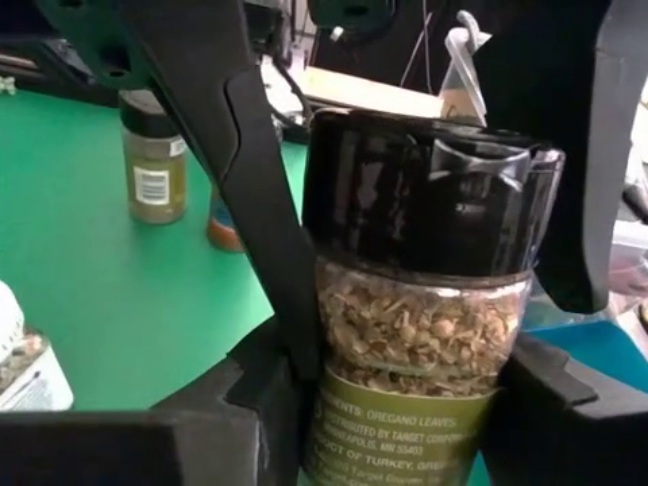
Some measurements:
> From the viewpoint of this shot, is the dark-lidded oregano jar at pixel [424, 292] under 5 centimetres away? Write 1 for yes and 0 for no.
0
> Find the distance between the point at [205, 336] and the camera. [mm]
I'd estimate 282 millimetres.
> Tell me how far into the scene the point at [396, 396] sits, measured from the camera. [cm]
Estimated at 6.9 centimetres.
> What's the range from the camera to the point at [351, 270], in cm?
The point at [351, 270] sits about 7.0 centimetres away.
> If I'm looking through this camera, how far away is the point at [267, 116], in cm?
It's 6.3 centimetres away.
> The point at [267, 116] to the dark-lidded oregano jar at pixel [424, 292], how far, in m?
It comes to 0.035 metres.
